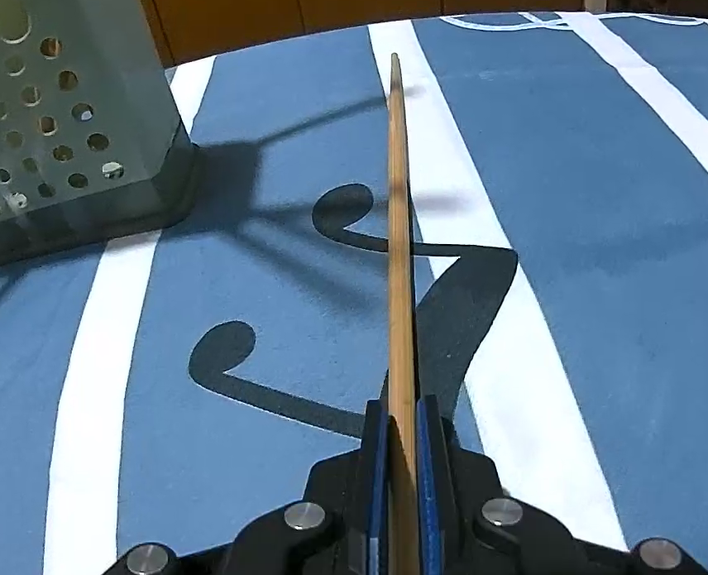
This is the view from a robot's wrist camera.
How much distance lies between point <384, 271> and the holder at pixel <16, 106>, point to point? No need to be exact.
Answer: about 16 cm
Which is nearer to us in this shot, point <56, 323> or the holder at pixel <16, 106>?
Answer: the holder at pixel <16, 106>
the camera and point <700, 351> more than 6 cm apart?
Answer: yes
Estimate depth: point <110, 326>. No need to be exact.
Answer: about 18 cm
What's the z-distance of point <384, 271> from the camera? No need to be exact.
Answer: about 17 cm
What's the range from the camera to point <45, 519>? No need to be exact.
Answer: about 13 cm
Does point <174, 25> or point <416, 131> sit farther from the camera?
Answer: point <174, 25>
